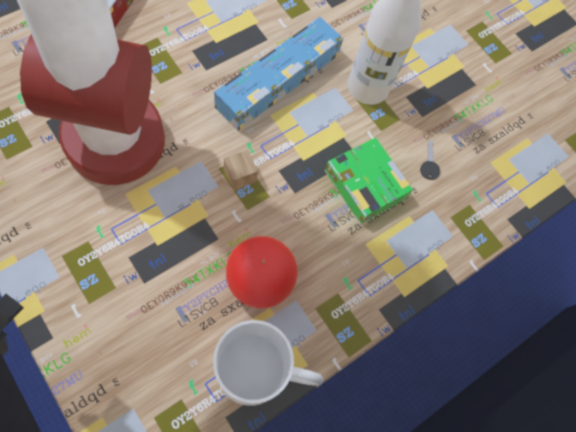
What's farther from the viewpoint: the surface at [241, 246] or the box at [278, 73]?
the box at [278, 73]
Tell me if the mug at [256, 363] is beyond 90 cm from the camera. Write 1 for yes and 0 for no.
0
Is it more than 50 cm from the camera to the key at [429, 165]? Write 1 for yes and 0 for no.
1
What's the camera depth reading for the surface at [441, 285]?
67.4 cm
